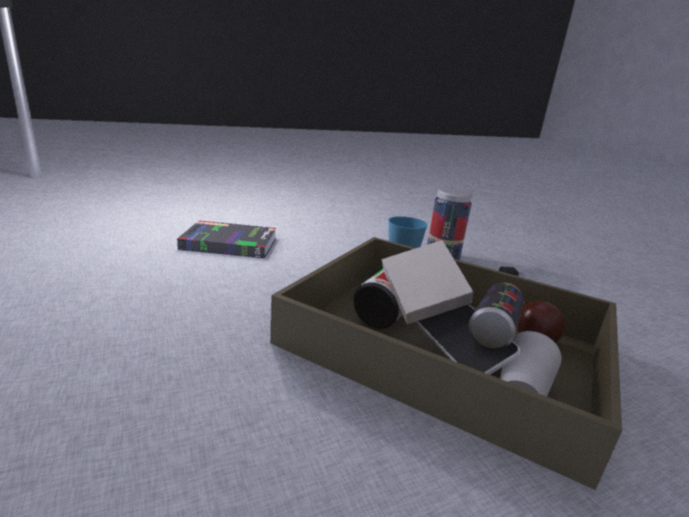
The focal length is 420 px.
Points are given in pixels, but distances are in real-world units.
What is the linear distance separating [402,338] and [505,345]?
0.159 m

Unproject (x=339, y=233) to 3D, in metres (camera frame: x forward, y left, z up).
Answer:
(1.018, 0.011, 0.059)

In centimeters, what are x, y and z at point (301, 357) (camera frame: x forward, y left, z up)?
(55.9, 5.7, -13.0)

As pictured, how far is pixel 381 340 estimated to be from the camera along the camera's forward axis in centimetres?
48.5

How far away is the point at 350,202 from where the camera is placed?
128.3cm

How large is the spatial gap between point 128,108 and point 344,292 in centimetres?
230.4

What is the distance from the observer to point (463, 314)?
0.568 metres

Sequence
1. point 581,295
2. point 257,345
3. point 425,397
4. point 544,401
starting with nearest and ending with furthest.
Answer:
1. point 544,401
2. point 425,397
3. point 257,345
4. point 581,295

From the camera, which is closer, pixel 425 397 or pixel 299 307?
pixel 425 397

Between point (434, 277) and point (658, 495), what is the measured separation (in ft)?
1.052

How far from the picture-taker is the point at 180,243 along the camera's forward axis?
0.840 meters

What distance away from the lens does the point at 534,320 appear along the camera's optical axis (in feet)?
1.965

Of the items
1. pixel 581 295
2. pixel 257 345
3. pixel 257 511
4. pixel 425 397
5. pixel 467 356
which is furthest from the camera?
pixel 581 295

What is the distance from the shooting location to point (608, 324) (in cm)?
57.5

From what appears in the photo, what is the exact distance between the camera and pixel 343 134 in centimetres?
283.2

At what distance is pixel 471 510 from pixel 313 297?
34.7cm

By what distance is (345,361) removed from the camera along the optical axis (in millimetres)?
522

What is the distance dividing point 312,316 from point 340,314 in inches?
5.61

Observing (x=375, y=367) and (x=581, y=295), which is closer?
(x=375, y=367)

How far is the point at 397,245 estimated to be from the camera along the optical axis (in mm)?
767

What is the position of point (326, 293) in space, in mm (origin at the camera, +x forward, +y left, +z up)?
(672, 28, -55)

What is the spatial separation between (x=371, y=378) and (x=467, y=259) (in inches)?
20.02

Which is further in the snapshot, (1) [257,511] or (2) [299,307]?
(2) [299,307]
